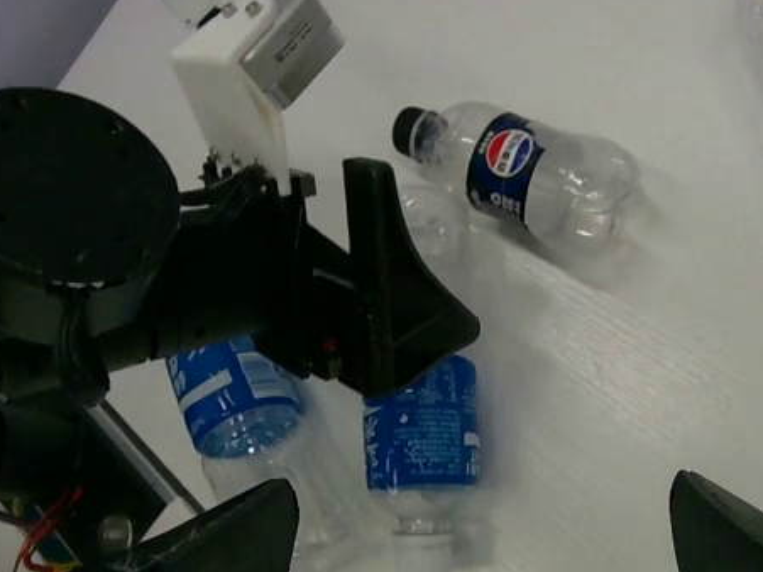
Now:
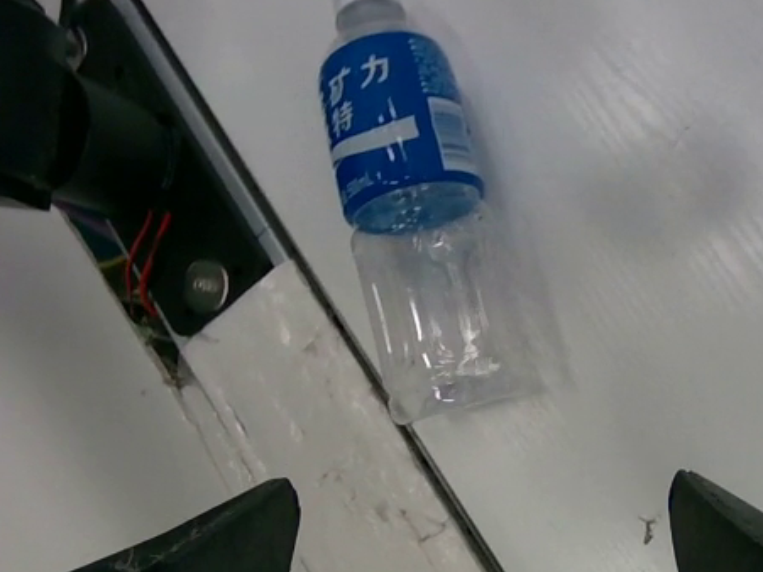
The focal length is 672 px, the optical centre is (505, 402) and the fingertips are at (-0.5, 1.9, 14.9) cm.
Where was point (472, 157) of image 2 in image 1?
[280, 385]
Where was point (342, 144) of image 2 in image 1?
[183, 400]
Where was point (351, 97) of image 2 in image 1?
[183, 367]
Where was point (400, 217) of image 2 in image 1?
[232, 438]
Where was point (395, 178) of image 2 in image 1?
[223, 412]
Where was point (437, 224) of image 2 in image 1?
[274, 440]
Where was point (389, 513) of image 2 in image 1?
out of view
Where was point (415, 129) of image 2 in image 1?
[229, 377]
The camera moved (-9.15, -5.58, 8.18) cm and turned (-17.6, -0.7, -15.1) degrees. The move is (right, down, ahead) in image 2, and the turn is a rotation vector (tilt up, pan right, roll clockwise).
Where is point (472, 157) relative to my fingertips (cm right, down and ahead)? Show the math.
Match in image 1: (280, 385)
Lens distortion: small
Without the rotation = (280, 385) rotated by (17.6, 0.7, 15.1) degrees = (315, 110)
Disparity in x = 315 − 472 = -157 px
Pixels from centre = 315 − 505 = -190 px
Depth = (focal length × move right − pixels from centre × move ahead) ÷ disparity = (672 × (-9.15) − (-190) × 8.18) ÷ (-157) = (-6148.8 − (-1554.2)) ÷ (-157) = -4594.6 ÷ (-157) = 29.3 cm
Right of the camera = (x − centre x) × depth ÷ focal length = (472 − 505) × 29.3 ÷ 672 = -1.4 cm
Down from the camera = (y − centre y) × depth ÷ focal length = (157 − 402) × 29.3 ÷ 672 = -10.7 cm
From the fingertips = (right, down, depth) − fingertips = (-1.4, -10.7, 29.3) − (-0.5, 1.9, 14.9) = (-0.9, -12.6, 14.4) cm
Between the fingers? no
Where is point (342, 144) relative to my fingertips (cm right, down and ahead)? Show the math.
Match in image 1: (183, 400)
Lens distortion: small
Without the rotation = (183, 400) rotated by (17.6, 0.7, 15.1) degrees = (211, 99)
Disparity in x = 211 − 342 = -131 px
Pixels from centre = 211 − 505 = -294 px
Depth = (focal length × move right − pixels from centre × move ahead) ÷ disparity = (672 × (-9.15) − (-294) × 8.18) ÷ (-131) = (-6148.8 − (-2404.92)) ÷ (-131) = -3743.88 ÷ (-131) = 28.6 cm
Right of the camera = (x − centre x) × depth ÷ focal length = (342 − 505) × 28.6 ÷ 672 = -6.9 cm
Down from the camera = (y − centre y) × depth ÷ focal length = (144 − 402) × 28.6 ÷ 672 = -11.0 cm
From the fingertips = (right, down, depth) − fingertips = (-6.9, -11.0, 28.6) − (-0.5, 1.9, 14.9) = (-6.4, -12.9, 13.7) cm
Between the fingers? no
